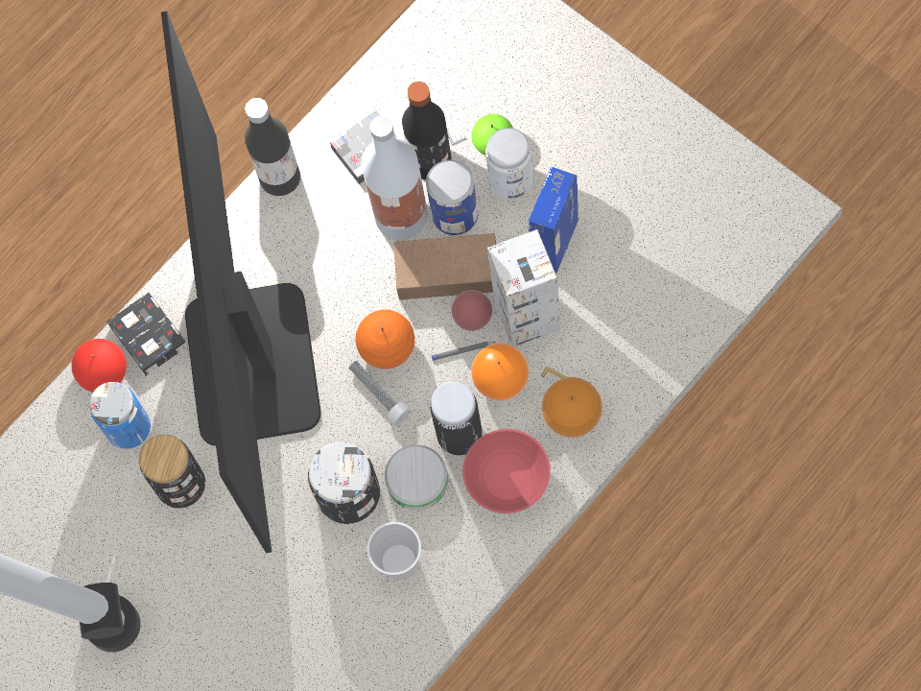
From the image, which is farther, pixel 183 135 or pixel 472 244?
pixel 472 244

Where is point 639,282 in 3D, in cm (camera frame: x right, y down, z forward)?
(25.0, -8.8, 312.2)

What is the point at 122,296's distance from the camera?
3.94 m

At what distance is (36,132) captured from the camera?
4056 mm

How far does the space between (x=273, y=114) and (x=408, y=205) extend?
103.8 cm

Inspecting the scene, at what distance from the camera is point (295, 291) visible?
3138mm

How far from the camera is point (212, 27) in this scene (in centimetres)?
410.5

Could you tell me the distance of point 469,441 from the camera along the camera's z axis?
3006mm

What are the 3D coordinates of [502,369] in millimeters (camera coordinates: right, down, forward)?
(56, 32, 3016)

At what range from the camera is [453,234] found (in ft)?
10.35

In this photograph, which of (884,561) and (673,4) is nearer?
(884,561)

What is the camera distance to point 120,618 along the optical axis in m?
2.91

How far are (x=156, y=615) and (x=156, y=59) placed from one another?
1.41m

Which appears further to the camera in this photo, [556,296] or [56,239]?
[56,239]

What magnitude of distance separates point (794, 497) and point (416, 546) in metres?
1.00

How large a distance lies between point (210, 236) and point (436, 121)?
403mm

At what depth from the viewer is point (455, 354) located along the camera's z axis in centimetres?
309.9
